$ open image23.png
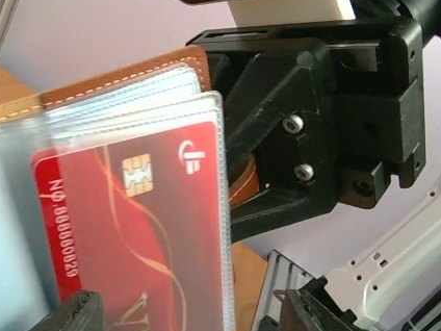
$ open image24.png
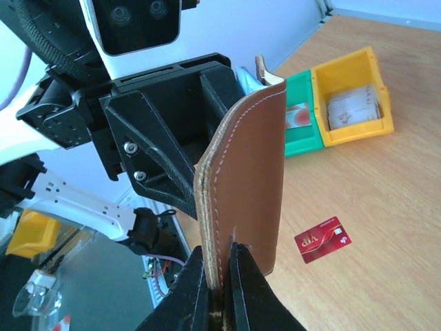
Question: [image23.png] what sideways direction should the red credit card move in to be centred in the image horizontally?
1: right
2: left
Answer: 1

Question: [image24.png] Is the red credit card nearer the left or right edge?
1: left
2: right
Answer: 2

